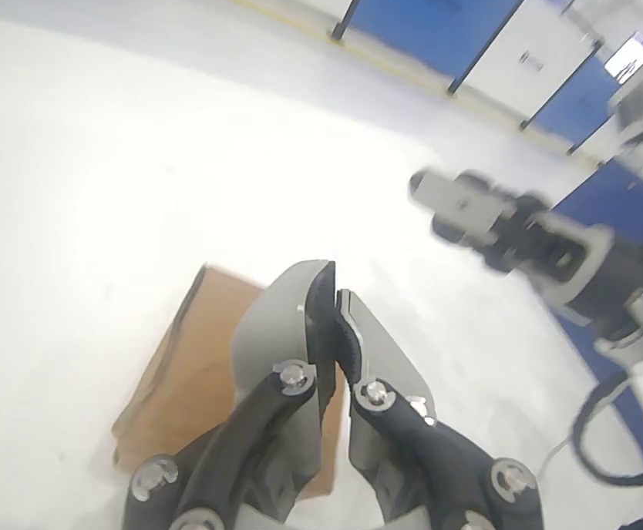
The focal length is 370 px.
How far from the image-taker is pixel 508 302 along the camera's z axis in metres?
0.472

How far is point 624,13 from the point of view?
15.849 ft

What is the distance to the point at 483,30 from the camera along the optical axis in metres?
3.336

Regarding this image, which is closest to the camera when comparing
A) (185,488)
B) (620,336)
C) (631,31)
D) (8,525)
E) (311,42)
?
(185,488)

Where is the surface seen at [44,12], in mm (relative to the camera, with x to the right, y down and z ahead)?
(-1120, -1020, 1516)

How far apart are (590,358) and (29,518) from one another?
0.593 m

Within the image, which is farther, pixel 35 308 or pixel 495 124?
pixel 495 124

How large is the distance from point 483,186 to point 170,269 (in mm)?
209

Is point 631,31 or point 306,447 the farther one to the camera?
point 631,31

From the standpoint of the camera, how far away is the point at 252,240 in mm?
321

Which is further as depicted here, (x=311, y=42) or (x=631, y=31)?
(x=631, y=31)

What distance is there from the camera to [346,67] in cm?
281.3

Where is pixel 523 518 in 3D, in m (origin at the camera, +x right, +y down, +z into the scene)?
(0.039, 0.048, 0.063)

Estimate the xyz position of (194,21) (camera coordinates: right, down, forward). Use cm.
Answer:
(-68.8, -131.8, 208.8)

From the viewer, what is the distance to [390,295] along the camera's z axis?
362 millimetres

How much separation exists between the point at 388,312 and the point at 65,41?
411 mm

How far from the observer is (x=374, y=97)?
2727 millimetres

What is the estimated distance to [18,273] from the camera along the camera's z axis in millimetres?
214

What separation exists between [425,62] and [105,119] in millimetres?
3798

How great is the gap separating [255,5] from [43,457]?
10.297 feet

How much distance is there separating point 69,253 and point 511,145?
4312 mm

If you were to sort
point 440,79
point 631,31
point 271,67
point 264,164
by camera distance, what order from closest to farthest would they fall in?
point 264,164
point 271,67
point 440,79
point 631,31

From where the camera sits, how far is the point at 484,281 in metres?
0.473
